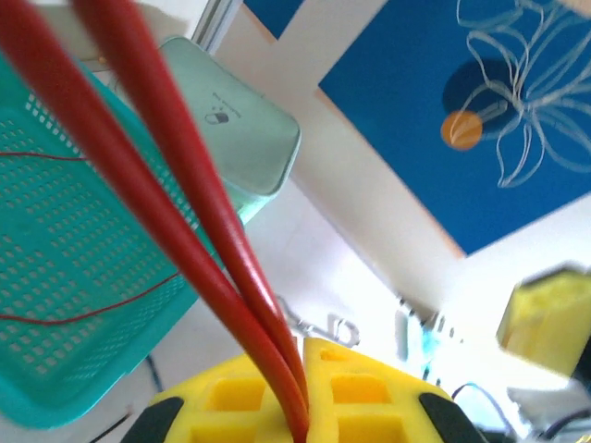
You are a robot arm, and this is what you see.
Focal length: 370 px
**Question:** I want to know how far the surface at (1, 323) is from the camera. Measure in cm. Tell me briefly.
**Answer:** The camera is 32.8 cm from the surface at (1, 323).

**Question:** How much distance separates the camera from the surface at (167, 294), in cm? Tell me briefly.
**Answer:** About 35.5 cm.

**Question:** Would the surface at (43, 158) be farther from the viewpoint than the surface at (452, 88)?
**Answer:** no

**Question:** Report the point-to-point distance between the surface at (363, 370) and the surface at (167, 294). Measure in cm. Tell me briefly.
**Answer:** It's about 31.7 cm.

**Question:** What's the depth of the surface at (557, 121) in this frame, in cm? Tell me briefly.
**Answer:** 51.1 cm, roughly.

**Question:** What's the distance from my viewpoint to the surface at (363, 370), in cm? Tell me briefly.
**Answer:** I'd estimate 7.3 cm.

